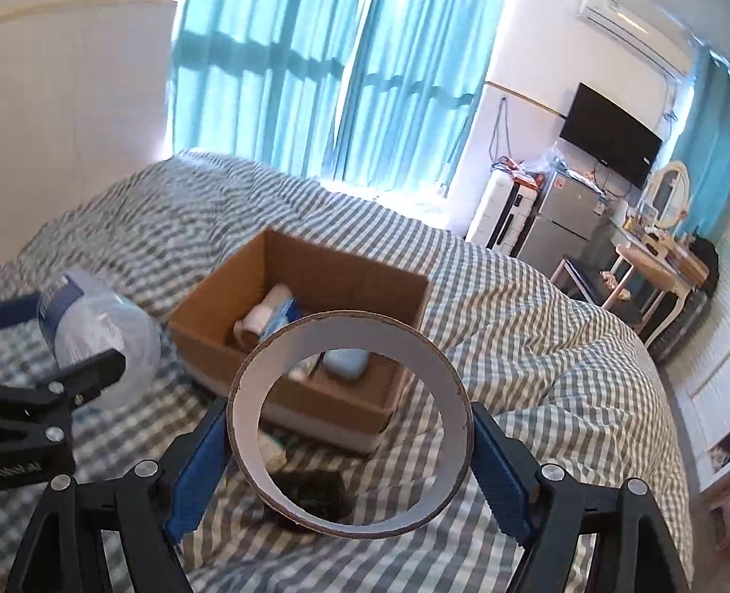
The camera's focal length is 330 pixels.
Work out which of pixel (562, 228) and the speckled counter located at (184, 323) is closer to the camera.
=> No speckled counter visible
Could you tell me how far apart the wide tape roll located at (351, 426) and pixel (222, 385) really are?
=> 5.0 inches
